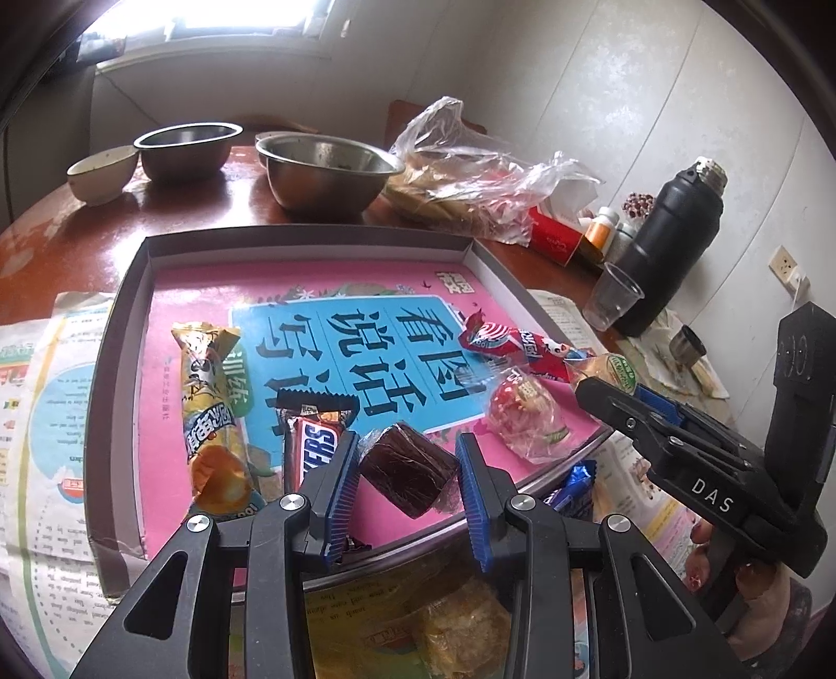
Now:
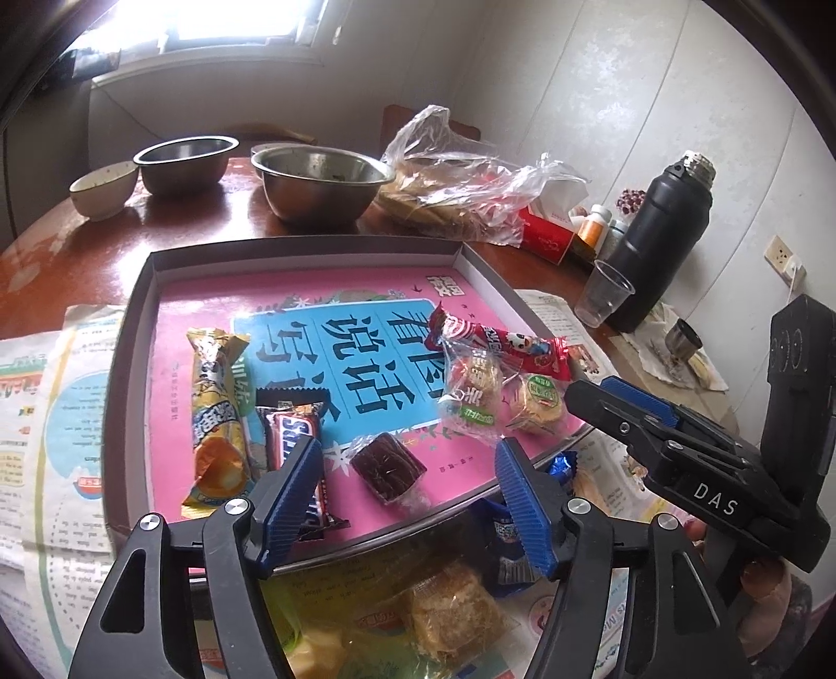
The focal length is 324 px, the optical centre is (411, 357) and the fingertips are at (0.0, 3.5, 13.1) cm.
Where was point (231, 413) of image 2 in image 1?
[227, 416]
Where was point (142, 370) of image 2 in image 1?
[132, 363]
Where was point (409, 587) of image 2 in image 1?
[424, 605]
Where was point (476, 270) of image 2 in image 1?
[487, 268]
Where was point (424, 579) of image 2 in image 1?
[439, 597]
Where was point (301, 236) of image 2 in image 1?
[306, 225]
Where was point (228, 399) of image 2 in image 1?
[222, 401]
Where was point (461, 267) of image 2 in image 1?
[471, 264]
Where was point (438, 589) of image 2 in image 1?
[455, 607]
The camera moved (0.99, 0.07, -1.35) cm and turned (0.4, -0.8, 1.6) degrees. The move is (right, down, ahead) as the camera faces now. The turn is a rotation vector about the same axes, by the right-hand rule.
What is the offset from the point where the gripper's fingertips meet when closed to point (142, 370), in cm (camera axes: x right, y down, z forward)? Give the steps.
Same point in image 1: (132, 363)
Lens distortion: too large to triangulate
Depth ≈ 14.4 cm
Right of the camera ≈ -16.2 cm
Down from the camera ≈ 0.8 cm
Offset = (right, down, depth) − fingertips = (-16.2, 0.8, 14.4) − (0.0, 3.5, 13.1) = (-16.2, -2.7, 1.3) cm
If I closed now, would that point be between the fingertips? no
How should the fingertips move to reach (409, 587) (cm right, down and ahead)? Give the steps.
Same point in image 1: (424, 605)
Lens distortion: too large to triangulate
Depth ≈ 11.3 cm
Right of the camera ≈ -0.1 cm
Down from the camera ≈ 9.8 cm
Offset = (right, down, depth) − fingertips = (-0.1, 9.8, 11.3) − (0.0, 3.5, 13.1) = (-0.1, 6.3, -1.8) cm
If I closed now, would that point be between the fingertips? no
